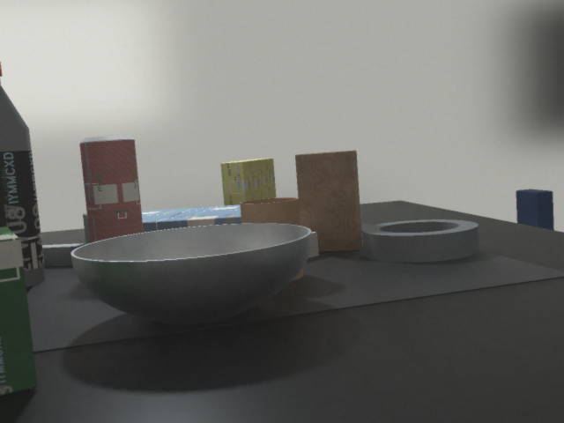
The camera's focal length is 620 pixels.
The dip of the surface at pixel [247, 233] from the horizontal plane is 82°.
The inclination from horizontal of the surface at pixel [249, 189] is 90°.
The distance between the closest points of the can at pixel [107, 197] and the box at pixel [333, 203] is 16.1 centimetres.
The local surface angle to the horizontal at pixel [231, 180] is 90°.
